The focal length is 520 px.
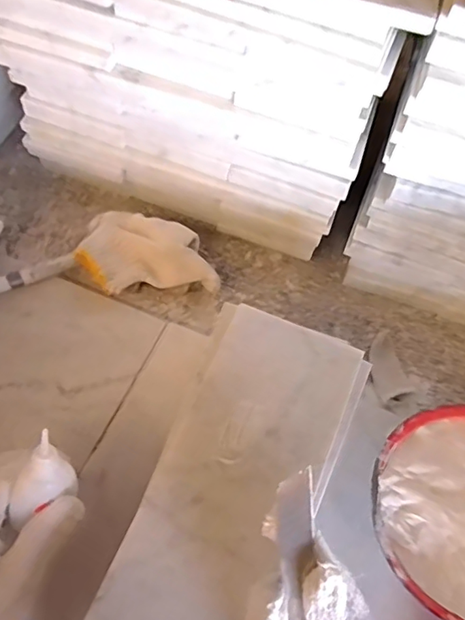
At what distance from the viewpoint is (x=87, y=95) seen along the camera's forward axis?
0.47 metres

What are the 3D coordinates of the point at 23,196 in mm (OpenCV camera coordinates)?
(-223, -118, 585)

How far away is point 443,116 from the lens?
38.3cm

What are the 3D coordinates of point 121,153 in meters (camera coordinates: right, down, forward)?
(-0.104, -0.146, 0.520)

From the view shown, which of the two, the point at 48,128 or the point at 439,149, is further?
the point at 48,128

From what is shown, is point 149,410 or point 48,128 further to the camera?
point 48,128

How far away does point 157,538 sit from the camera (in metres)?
0.31

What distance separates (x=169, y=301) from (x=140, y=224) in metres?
0.08

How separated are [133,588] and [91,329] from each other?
0.25 metres

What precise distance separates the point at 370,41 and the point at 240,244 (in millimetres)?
244

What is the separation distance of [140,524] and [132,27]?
359 mm

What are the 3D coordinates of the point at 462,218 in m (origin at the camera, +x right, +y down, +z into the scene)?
(0.197, -0.076, 0.453)

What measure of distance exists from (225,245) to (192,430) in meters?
0.26

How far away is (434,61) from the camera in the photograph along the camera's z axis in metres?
0.36

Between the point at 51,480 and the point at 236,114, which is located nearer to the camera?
the point at 51,480

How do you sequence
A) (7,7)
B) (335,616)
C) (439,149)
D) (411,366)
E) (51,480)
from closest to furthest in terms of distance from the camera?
(335,616)
(51,480)
(439,149)
(7,7)
(411,366)

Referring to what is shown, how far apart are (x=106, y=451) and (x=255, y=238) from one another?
26.0 cm

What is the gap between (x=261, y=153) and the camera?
464mm

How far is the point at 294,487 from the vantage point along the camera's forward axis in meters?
0.25

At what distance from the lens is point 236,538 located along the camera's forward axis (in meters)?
0.31

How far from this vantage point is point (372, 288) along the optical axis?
1.773ft

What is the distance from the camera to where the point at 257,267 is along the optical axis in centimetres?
55.5

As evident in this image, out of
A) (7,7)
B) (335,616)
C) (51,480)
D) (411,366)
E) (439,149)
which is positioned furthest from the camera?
(411,366)
